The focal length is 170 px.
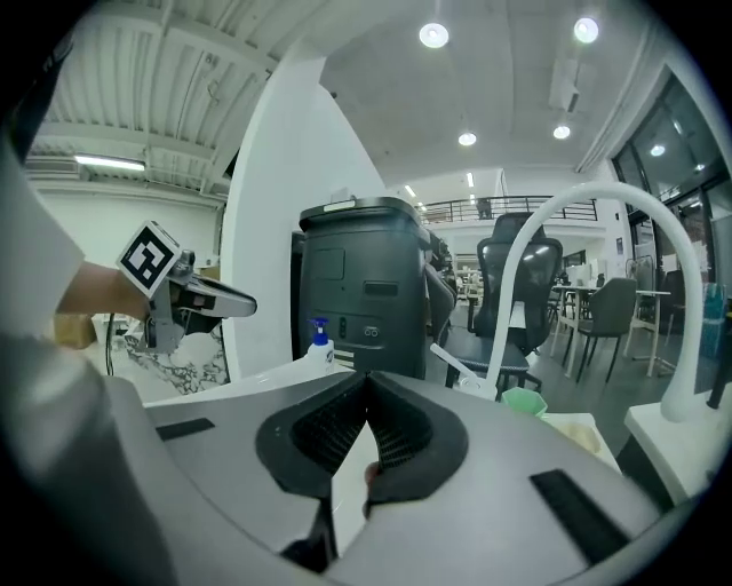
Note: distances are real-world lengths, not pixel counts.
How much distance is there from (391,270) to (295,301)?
54.0cm

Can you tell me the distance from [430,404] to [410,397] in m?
0.01

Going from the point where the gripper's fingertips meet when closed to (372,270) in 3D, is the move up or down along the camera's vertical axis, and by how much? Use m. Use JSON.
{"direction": "up", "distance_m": 0.115}

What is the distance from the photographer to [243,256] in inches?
21.35

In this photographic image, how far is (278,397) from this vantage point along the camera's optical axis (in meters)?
0.07

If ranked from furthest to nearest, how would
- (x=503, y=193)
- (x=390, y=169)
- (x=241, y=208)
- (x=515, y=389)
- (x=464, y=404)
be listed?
(x=390, y=169) > (x=503, y=193) > (x=241, y=208) > (x=515, y=389) > (x=464, y=404)

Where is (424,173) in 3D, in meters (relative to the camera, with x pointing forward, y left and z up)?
(5.283, -2.029, 4.020)

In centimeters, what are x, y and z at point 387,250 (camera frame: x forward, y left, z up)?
(61.9, -7.2, 13.7)

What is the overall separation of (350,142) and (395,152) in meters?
3.31

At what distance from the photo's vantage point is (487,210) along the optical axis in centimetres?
473.7

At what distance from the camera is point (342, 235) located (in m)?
0.67

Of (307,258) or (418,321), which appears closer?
(418,321)

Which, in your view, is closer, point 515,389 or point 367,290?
point 515,389

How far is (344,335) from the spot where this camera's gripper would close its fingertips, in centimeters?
58.3

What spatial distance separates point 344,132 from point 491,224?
15.803 feet

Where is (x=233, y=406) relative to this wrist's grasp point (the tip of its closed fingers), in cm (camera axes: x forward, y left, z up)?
(-5.4, 4.9, 0.3)

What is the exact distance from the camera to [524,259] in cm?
78.7

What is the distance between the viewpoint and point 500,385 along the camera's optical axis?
87.2cm

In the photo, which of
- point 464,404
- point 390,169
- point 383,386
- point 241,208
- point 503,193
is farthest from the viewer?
point 390,169

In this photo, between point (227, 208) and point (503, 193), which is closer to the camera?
point (227, 208)

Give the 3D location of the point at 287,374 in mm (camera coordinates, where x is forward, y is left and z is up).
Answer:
(391, 203, -223)

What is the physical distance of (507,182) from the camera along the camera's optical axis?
418.1 cm

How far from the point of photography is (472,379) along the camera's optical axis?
0.684 feet

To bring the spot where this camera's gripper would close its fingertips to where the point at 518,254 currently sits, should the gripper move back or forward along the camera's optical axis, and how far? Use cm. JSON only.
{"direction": "forward", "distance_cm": 5.9}

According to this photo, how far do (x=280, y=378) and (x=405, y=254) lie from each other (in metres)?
0.56

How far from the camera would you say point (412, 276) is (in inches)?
24.66

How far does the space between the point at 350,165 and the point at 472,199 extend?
183.30 inches
